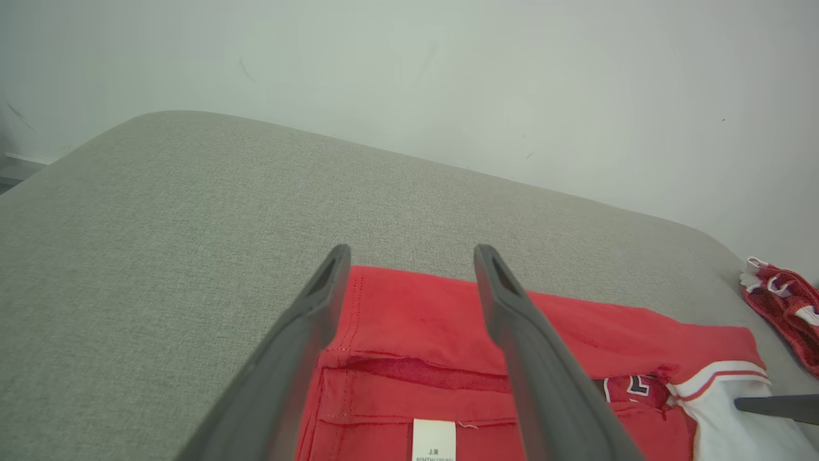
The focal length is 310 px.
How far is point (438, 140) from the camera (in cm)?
62.5
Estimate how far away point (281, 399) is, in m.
0.061
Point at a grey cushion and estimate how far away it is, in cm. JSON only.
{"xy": [171, 231], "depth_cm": 23.8}
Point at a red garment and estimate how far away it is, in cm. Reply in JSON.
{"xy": [411, 362], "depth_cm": 19.7}
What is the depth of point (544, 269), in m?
0.312
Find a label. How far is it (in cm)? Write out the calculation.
Location: (433, 433)
Opposite edges: (413, 439), (455, 439)
Size in pixels = 455 - 413 = 42 px
Real size: about 2.4 cm
Depth = focal length * real size / size in pixels = 310 * 2.4 / 42 = 17.7 cm
